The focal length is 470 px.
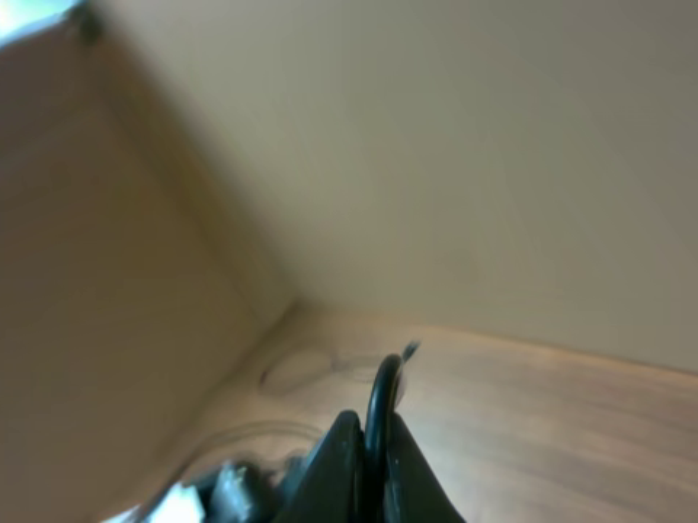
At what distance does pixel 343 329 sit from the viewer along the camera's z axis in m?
1.074

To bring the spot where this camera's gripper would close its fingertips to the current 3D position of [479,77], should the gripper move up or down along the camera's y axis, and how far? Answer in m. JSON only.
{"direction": "up", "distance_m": 0.254}

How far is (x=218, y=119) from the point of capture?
35.14 inches

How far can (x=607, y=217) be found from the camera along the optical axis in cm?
57.6

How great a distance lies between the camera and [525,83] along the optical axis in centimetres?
52.5

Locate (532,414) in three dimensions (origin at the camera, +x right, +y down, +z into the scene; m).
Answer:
(0.287, 0.239, 0.719)

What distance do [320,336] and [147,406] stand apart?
1.257 feet

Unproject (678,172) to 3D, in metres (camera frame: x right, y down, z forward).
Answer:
(0.359, -0.097, 0.492)

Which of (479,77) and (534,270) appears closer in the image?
(479,77)

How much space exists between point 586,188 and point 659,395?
0.339 metres

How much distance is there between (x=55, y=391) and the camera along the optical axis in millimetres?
860

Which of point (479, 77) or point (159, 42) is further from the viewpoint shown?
point (159, 42)

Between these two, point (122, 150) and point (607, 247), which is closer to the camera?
point (607, 247)

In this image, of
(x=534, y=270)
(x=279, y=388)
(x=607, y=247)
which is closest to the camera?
(x=607, y=247)

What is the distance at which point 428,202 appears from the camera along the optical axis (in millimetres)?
734

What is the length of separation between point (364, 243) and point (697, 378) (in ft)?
1.877

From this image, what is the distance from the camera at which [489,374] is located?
0.812 meters

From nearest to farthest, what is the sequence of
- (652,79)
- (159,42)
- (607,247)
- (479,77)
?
(652,79), (479,77), (607,247), (159,42)

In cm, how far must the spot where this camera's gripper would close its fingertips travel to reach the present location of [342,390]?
86.2

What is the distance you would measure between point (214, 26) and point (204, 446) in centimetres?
77.6

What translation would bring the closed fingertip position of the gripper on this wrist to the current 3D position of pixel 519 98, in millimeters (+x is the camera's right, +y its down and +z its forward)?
(196, -226, 445)

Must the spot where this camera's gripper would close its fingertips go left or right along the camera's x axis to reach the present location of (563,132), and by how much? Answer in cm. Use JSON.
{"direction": "right", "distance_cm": 24.6}

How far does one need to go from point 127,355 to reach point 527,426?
74.9 cm

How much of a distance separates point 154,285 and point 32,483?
0.394 metres

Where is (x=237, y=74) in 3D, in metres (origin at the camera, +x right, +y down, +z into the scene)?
(-0.182, -0.308, 0.783)

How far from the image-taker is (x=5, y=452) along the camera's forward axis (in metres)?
0.809

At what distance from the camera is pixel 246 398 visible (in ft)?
3.349
